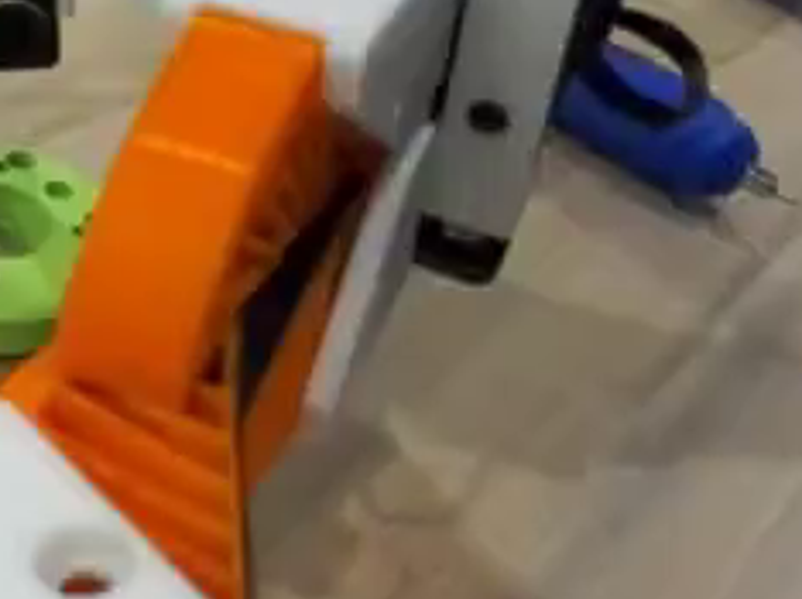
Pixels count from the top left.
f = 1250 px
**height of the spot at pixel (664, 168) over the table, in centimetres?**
1.7

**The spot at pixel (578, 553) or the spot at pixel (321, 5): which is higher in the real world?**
spot at pixel (321, 5)

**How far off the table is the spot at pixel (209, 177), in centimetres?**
18.9

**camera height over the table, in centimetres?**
27.4

